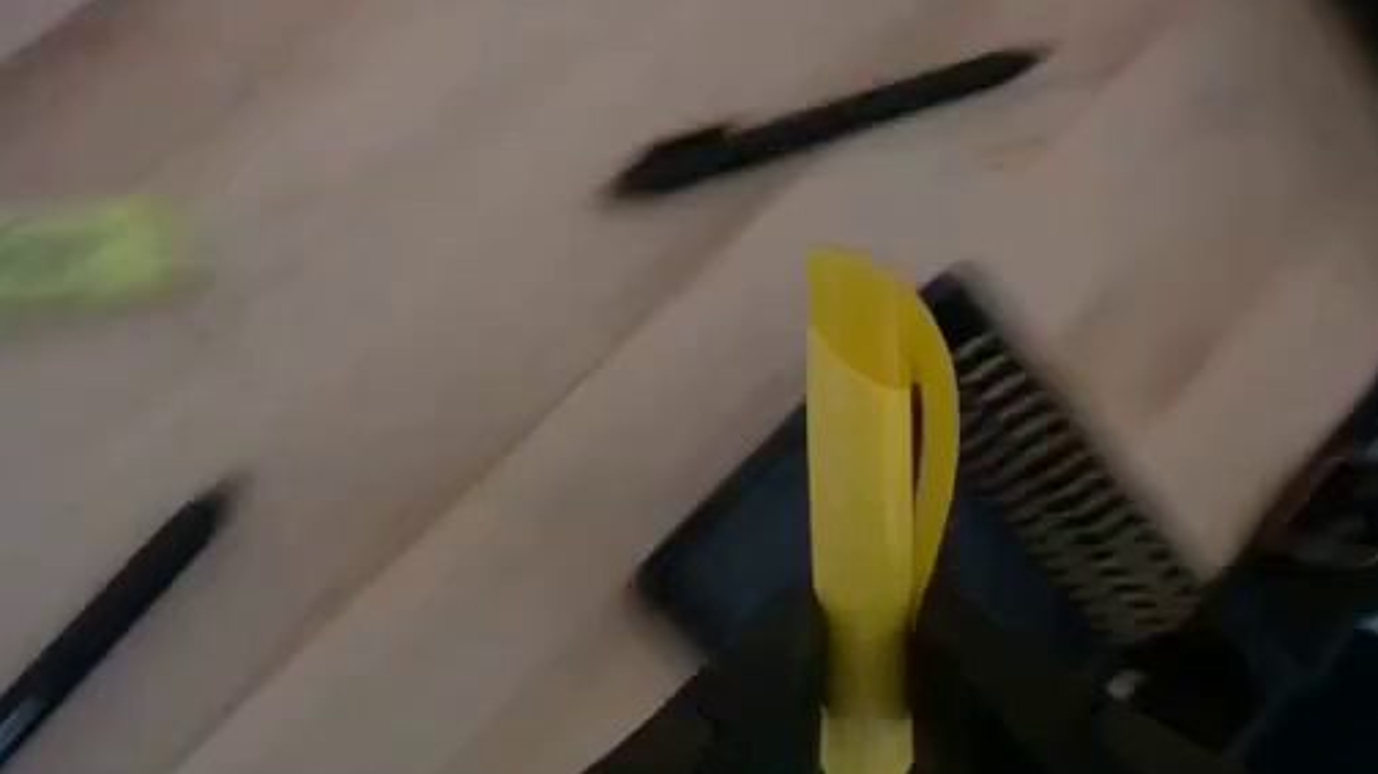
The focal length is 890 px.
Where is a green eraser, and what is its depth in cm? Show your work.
Position in the image: (88, 258)
Edges: (37, 212), (49, 312)
Span in pixels = √((49 − 37)² + (312 − 212)²) = 101 px
Actual span ≈ 2.3 cm
Depth = focal length × actual span / span in pixels = 890 × 2.3 / 101 = 20.3 cm
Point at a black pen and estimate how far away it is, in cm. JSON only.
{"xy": [714, 151], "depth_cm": 24.5}
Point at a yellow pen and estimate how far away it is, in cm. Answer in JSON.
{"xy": [879, 354], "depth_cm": 9.8}
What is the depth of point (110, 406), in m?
0.207
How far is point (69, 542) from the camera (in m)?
0.206
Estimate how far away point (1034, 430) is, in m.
0.239
